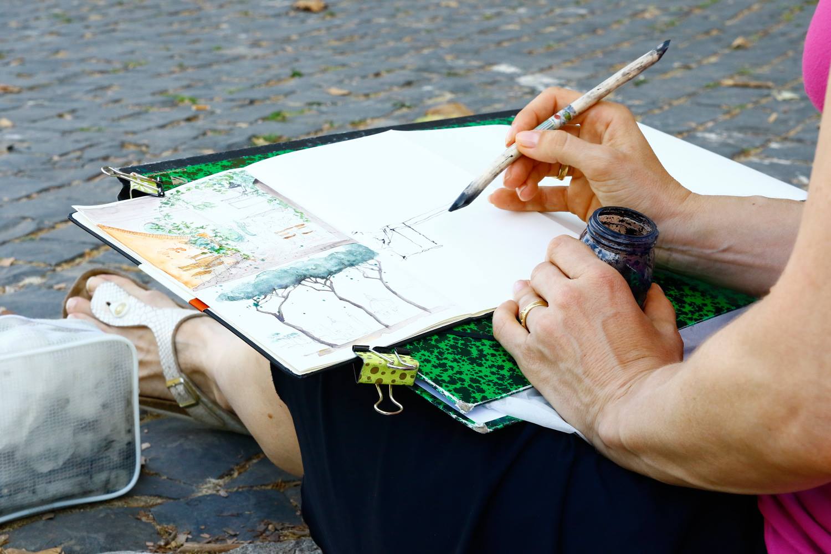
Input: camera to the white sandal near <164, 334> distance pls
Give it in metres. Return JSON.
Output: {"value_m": 1.040}
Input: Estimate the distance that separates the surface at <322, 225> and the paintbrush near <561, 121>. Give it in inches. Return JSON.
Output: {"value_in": 7.5}
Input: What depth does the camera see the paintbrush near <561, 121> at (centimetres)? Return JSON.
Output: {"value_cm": 92.1}
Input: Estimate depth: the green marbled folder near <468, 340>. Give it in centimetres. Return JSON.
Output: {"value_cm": 78.5}
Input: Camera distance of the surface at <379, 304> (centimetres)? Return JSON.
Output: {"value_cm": 80.0}
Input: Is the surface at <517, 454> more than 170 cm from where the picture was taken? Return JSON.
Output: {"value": false}
